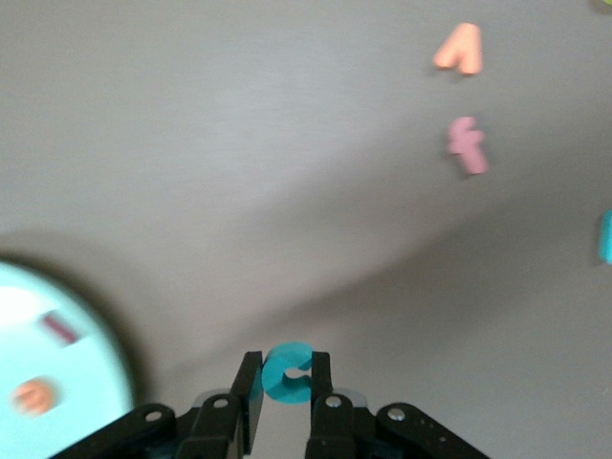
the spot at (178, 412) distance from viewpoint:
27 cm.
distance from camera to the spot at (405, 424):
10 cm.
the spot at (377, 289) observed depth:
24 cm.
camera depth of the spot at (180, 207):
24 cm.
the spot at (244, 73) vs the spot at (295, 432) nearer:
The spot at (244, 73).
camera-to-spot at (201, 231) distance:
24 cm.
